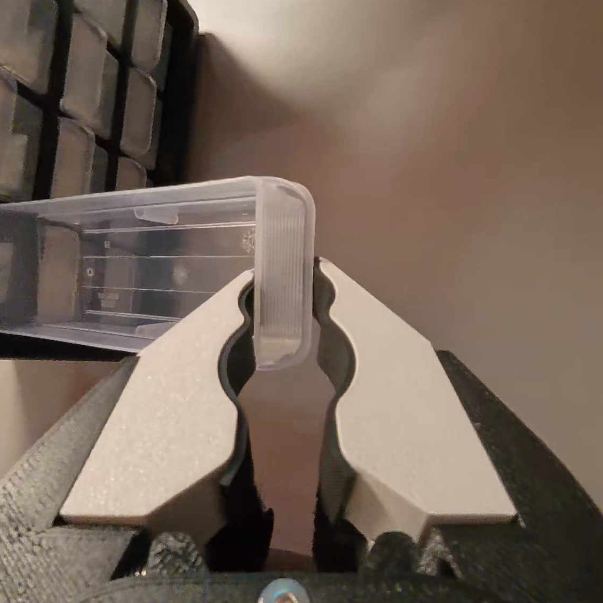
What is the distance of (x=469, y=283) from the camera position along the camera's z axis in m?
0.259

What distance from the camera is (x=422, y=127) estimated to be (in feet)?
0.920

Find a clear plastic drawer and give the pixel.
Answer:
(127,265)

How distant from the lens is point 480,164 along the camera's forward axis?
0.875ft

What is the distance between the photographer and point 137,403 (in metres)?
0.081

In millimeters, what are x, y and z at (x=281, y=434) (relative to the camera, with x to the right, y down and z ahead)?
(-14, 88, 279)

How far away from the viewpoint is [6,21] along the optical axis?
0.199 meters

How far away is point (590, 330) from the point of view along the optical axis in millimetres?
237

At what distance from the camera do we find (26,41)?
0.211 m

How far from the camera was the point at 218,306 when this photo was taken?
111 millimetres

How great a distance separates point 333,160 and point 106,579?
0.279 meters

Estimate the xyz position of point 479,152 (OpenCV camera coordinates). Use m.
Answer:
(0.106, -0.089, 0.268)
